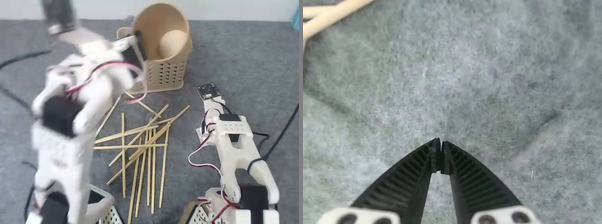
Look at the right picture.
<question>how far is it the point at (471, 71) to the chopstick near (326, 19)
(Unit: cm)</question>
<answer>8.1</answer>
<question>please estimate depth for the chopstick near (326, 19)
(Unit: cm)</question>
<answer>11.0</answer>
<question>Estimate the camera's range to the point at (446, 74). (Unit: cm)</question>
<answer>12.1</answer>
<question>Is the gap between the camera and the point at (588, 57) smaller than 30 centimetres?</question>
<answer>yes</answer>
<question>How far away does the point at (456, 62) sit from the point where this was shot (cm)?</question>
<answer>12.0</answer>
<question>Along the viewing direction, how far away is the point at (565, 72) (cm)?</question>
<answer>12.1</answer>
